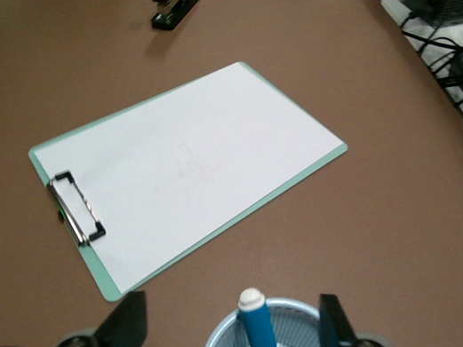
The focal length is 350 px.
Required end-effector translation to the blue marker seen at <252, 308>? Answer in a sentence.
Relative to the jaws and in their own frame, the blue marker seen at <252, 308> is 0.3 in to the right, 0.4 in down and 0.7 in forward.
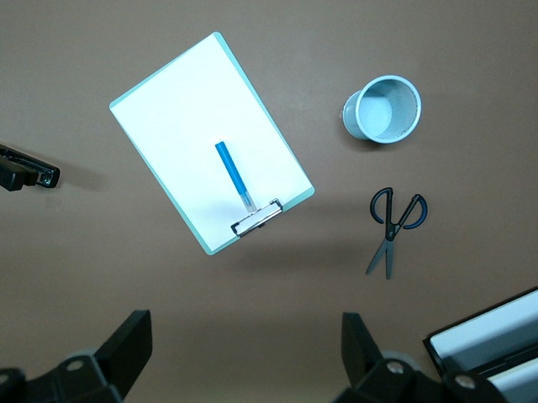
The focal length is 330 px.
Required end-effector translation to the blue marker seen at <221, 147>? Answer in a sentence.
Relative to the jaws and in their own frame, the blue marker seen at <221, 147> is 2.6 in to the left, 4.2 in up and 15.2 in forward.
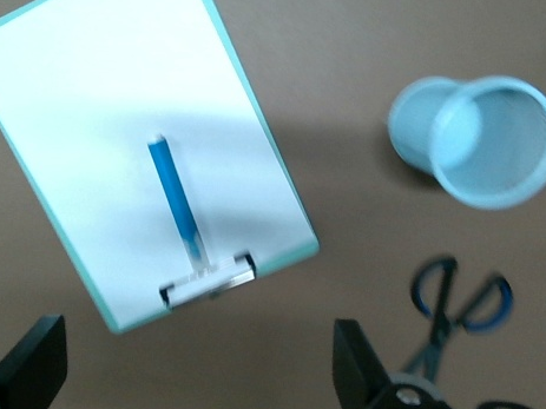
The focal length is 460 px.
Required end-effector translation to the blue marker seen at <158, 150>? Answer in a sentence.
Relative to the jaws and in their own frame, the blue marker seen at <158, 150> is 2.1 in to the left, 1.7 in up and 9.6 in forward.
